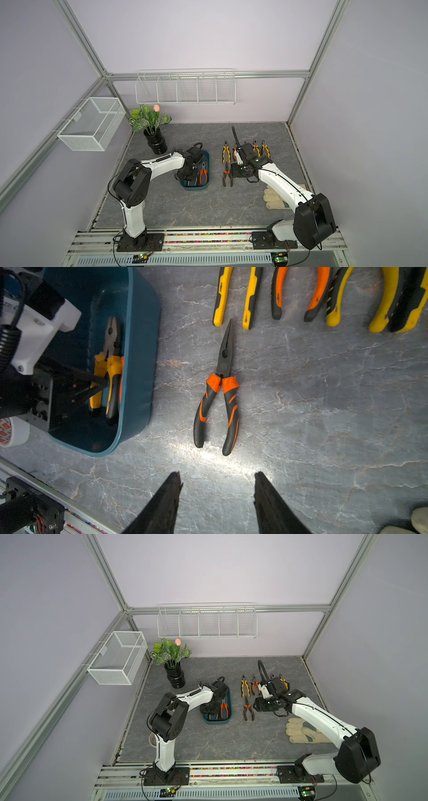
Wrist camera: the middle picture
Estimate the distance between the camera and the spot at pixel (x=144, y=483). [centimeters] 25.4
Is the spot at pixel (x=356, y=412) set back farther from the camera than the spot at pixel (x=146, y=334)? No.
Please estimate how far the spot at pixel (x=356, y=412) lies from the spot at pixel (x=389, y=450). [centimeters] 4.7
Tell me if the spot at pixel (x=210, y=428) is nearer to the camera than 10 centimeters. No.
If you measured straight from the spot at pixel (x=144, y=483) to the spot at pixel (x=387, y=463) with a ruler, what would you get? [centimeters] 32.6
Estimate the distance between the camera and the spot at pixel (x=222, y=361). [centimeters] 19.2
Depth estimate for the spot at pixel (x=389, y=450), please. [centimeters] 15.8
